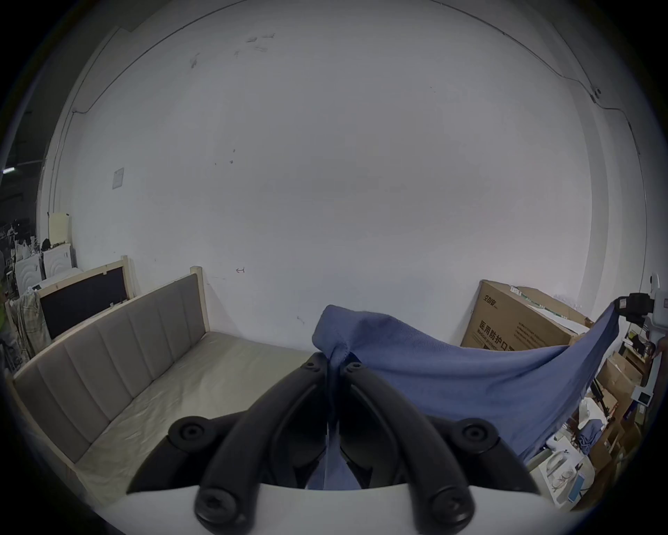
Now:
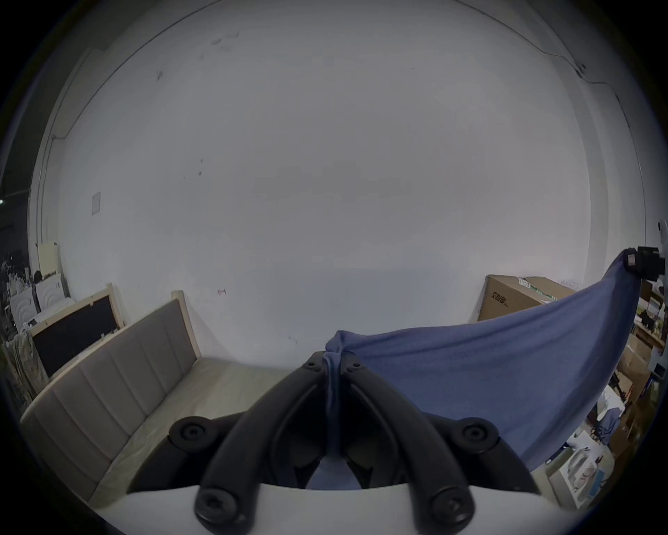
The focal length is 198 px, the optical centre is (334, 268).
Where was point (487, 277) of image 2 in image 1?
[481, 281]
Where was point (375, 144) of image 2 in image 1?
[393, 153]
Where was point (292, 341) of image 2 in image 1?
[299, 321]
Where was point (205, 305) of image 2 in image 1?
[221, 282]
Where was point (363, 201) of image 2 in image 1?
[377, 202]
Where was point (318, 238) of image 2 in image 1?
[335, 230]
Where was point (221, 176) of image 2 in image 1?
[251, 165]
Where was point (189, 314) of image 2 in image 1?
[204, 289]
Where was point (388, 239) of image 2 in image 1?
[395, 237]
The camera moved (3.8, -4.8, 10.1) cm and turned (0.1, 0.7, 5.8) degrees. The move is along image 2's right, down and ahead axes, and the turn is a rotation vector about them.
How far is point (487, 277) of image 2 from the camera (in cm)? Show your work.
Match in image 1: (481, 281)
Lens distortion: too large to triangulate
Depth by eye ~ 76.7 cm
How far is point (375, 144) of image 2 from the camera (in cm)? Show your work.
Match in image 1: (393, 153)
Lens distortion: too large to triangulate
Depth by eye ~ 66.2 cm
